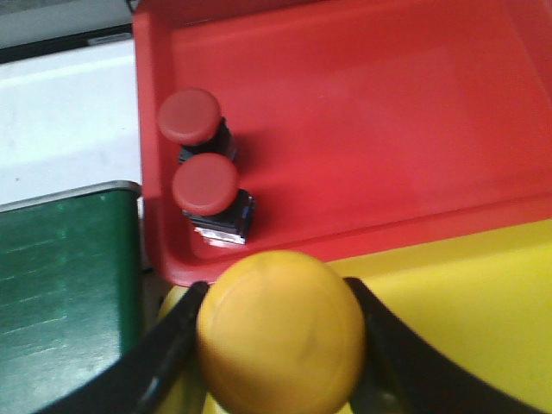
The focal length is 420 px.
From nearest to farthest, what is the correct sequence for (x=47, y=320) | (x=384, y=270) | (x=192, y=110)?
1. (x=47, y=320)
2. (x=192, y=110)
3. (x=384, y=270)

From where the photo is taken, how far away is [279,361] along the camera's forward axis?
90mm

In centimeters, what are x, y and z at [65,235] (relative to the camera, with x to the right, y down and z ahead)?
(-11.9, 2.2, 24.7)

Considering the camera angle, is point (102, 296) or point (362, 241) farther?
point (362, 241)

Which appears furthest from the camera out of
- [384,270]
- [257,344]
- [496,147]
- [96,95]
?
[96,95]

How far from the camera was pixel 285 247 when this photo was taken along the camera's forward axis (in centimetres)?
28.6

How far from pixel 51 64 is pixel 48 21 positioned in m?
0.036

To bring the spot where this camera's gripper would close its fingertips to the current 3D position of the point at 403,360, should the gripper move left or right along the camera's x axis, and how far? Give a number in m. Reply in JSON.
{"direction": "right", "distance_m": 0.020}

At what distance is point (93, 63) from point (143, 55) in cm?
6.9

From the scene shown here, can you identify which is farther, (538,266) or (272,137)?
(272,137)

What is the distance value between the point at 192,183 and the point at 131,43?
206 mm

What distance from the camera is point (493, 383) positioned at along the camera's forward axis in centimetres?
26.4

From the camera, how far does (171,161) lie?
317 mm

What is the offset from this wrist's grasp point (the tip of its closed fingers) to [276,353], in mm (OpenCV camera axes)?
(-2, 1, -26)

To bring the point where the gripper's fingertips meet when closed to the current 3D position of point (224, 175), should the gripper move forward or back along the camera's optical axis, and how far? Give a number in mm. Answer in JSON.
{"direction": "forward", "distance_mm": 128}

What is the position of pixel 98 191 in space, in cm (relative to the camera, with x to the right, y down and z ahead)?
(-10.4, -0.3, 25.4)

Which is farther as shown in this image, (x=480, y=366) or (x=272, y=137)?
(x=272, y=137)

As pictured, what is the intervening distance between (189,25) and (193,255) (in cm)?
21.2

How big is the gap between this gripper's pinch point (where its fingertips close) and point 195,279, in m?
0.162

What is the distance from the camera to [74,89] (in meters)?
0.370

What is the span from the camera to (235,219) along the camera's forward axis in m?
0.272

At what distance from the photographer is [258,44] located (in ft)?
1.217

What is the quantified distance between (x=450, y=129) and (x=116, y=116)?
269 millimetres

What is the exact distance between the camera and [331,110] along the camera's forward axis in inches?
13.45

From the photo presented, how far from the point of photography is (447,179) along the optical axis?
0.311m

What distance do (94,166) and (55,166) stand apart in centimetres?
3.2

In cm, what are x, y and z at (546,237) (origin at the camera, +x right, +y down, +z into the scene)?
(18.2, 2.7, 28.5)
